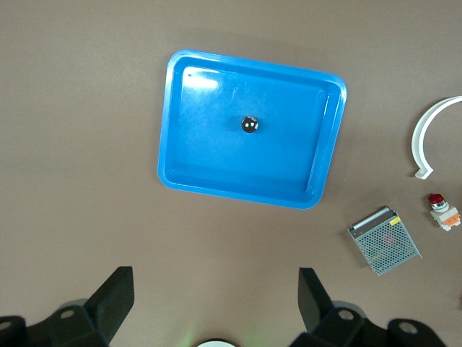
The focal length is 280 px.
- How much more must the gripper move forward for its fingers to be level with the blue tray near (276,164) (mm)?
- Measured along the approach axis, the fingertips are short of the blue tray near (276,164) by 422 mm.
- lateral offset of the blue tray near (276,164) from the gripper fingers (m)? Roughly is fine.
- Centering the tool tip on the blue tray near (276,164) calls for a sideways translation of 0.10 m to the right.
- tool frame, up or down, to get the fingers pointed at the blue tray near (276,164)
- In the tool frame, the vertical direction toward the blue tray near (276,164) is up.
